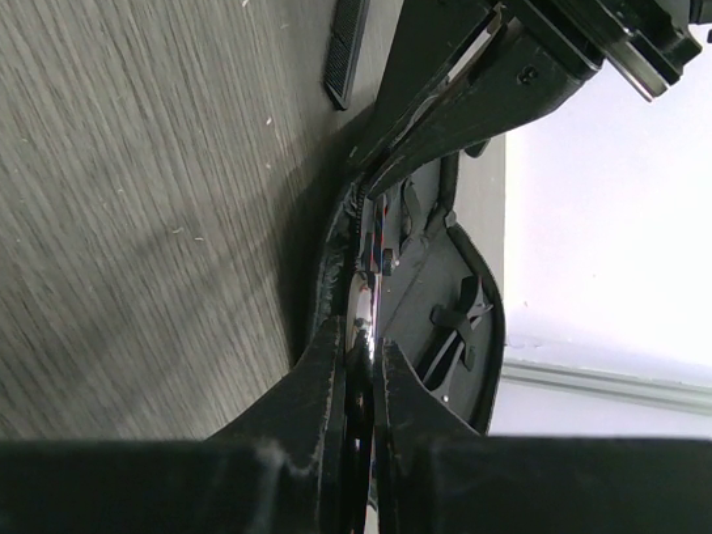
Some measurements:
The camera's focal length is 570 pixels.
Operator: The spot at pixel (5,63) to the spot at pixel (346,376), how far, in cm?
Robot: 8.2
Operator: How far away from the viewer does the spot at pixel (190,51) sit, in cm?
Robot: 14.5
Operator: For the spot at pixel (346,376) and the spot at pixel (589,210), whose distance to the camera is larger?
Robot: spot at pixel (589,210)
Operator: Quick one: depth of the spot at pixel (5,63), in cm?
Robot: 10.1
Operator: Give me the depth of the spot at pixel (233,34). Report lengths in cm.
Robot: 16.1
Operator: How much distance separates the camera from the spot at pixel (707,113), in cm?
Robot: 62.4
